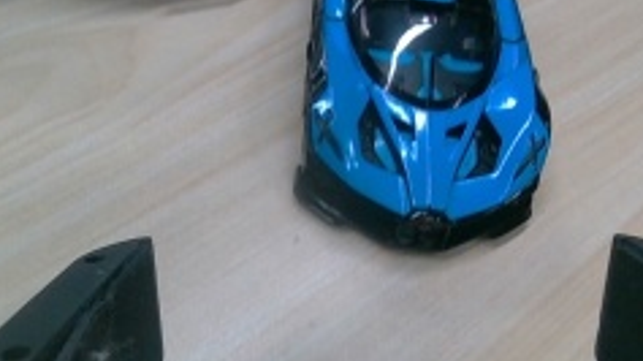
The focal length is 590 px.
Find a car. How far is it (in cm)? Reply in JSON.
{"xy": [424, 104], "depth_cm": 15.8}
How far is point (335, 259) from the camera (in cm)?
15.7
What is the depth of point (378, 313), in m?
0.15
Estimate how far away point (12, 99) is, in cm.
16.9
